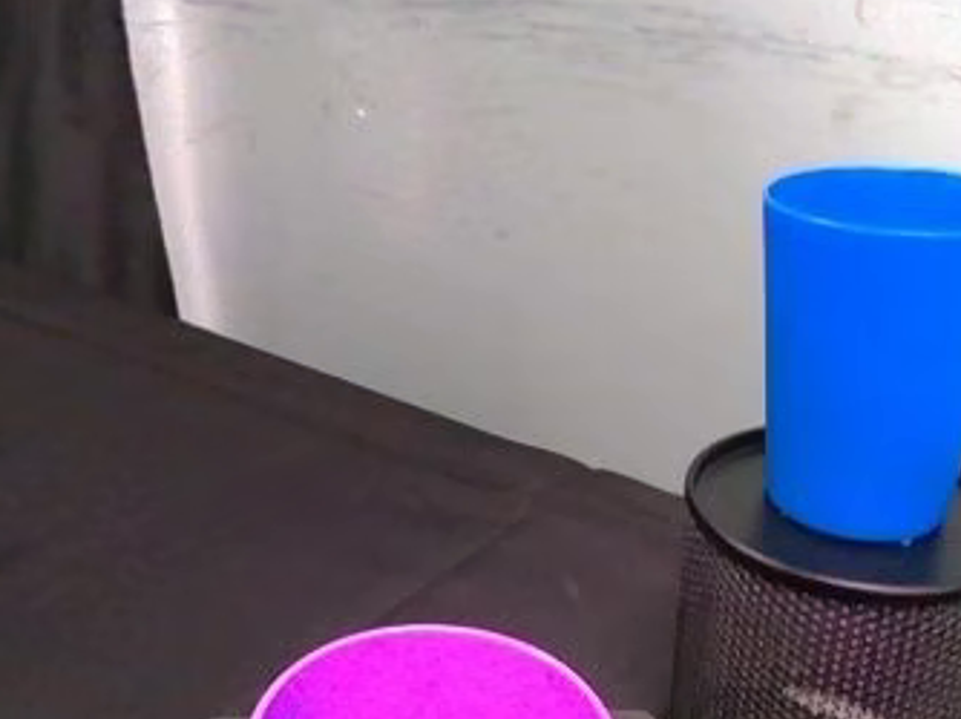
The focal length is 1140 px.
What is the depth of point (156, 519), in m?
0.483
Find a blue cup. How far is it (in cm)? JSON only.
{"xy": [896, 268], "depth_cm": 23.9}
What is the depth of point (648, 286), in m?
0.802
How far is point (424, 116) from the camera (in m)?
0.887
